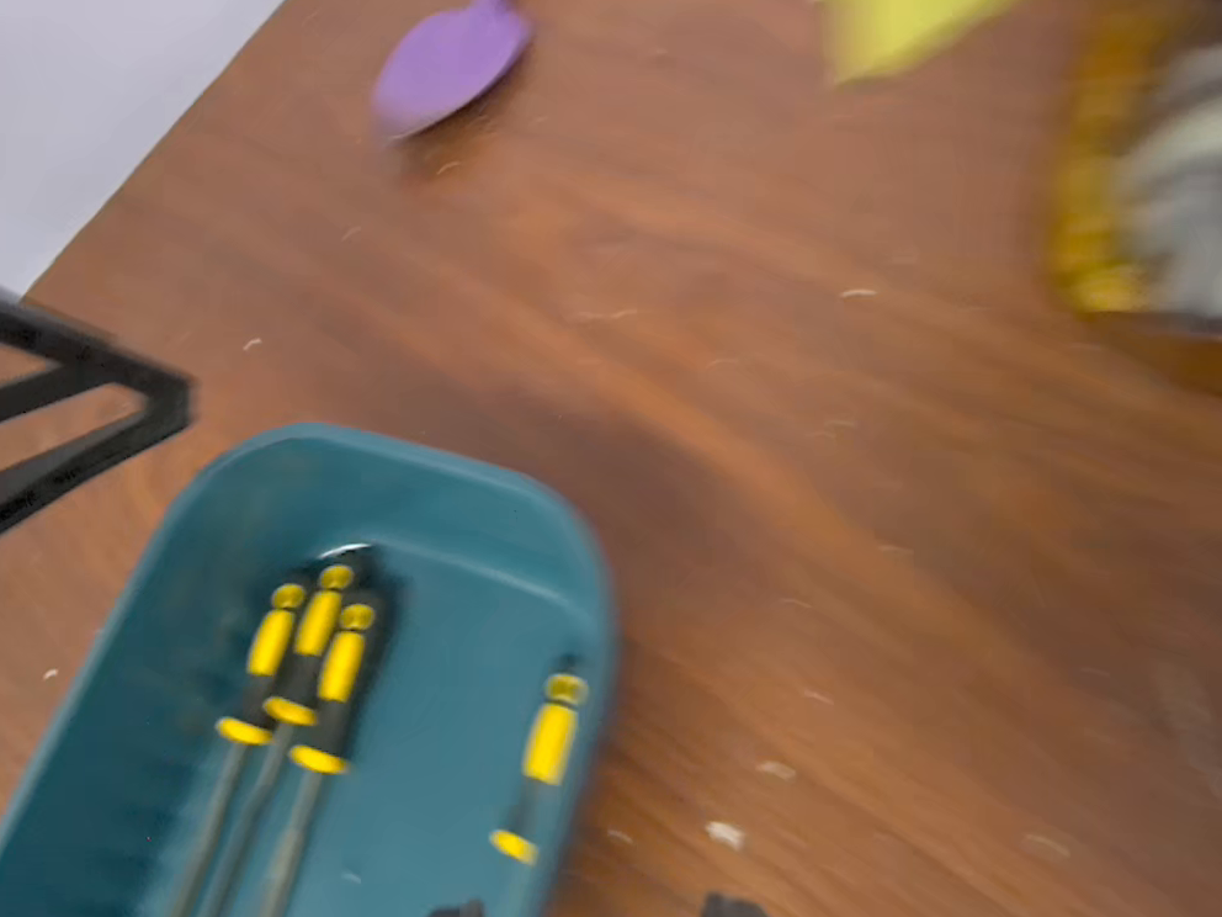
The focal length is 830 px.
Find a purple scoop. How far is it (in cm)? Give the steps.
Pixel: (457, 56)
Endpoints: (375, 110), (518, 12)
Span in pixels = sqrt((518 - 375)**2 + (110 - 12)**2) = 173 px
Physical span ~ 9.3 cm
Distance = focal length * physical span / span in pixels = 830 * 9.3 / 173 = 44.6 cm
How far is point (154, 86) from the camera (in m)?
0.545
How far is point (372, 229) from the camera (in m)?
0.424
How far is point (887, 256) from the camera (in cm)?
33.0
